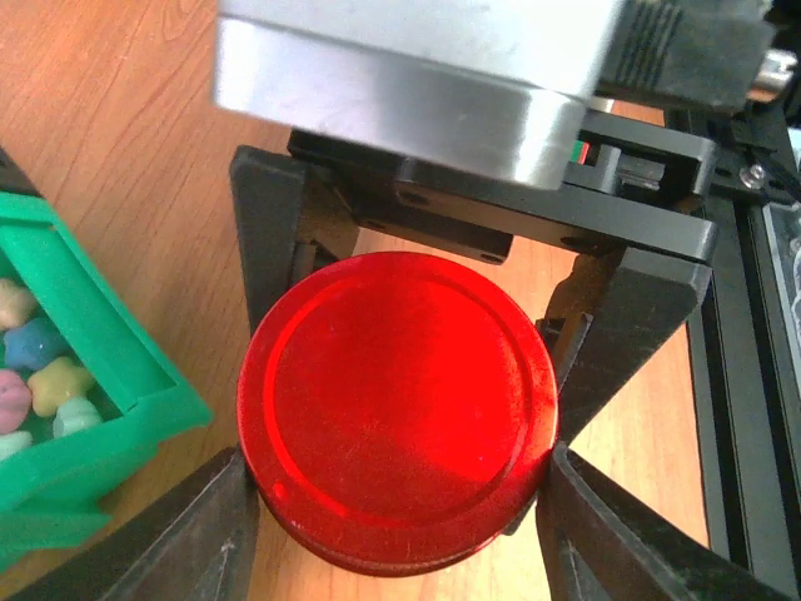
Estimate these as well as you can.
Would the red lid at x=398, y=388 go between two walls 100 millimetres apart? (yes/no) yes
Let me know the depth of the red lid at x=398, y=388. ~3.6 inches
